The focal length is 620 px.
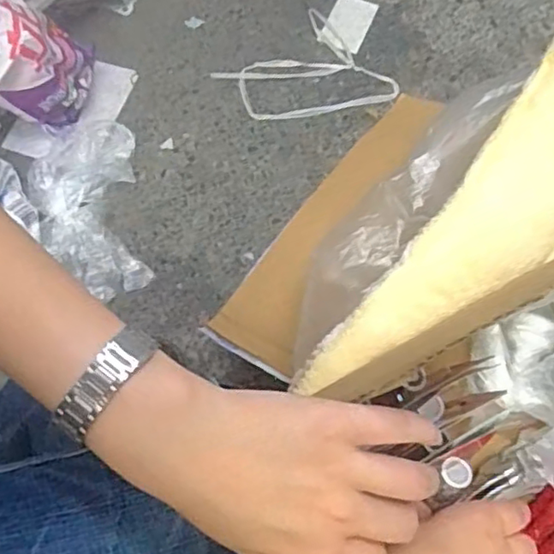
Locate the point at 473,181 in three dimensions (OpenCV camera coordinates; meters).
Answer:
(0.147, -0.073, 0.455)

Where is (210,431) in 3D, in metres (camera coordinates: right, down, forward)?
(-0.027, 0.063, 0.261)

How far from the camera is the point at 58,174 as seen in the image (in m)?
0.936

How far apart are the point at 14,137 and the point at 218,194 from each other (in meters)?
0.338

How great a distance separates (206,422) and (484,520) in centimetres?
17.4

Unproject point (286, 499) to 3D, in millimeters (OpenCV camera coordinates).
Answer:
(4, 92, 265)

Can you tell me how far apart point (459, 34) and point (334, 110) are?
0.302 m

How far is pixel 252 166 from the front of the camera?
0.983 metres

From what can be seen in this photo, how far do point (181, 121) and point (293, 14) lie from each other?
0.305 meters

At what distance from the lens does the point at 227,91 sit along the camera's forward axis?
1.032 metres

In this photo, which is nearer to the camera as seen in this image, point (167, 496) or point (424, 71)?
point (167, 496)

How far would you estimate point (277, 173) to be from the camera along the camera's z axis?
98.4 centimetres

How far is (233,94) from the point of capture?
3.386 ft

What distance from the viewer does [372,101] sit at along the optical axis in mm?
1029

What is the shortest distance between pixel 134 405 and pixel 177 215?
2.347ft

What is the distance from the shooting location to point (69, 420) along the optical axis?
0.255m

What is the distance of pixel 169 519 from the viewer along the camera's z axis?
0.410 m

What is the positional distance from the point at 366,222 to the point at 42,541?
0.344 m

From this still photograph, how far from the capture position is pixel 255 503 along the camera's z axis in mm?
264
